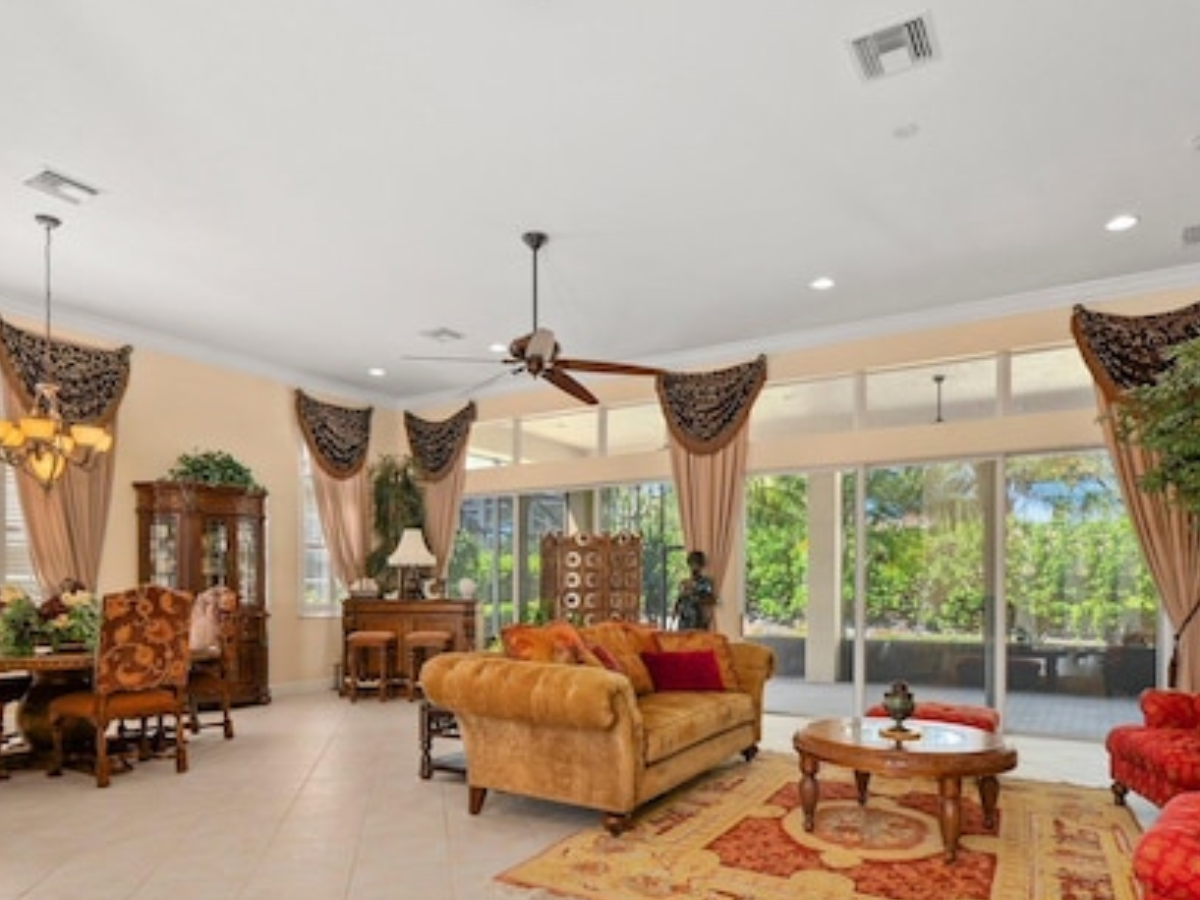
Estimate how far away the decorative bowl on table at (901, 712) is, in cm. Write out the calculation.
Opposite edges: (897, 681), (901, 743)
True span ≈ 28.4 cm
Span in the image = √((901 - 897)² + (743 - 681)²) = 62 px
Focal length ≈ 790 px
Distance = focal length × true span / span in the image = 790 × 28.4 / 62 = 361.9 cm
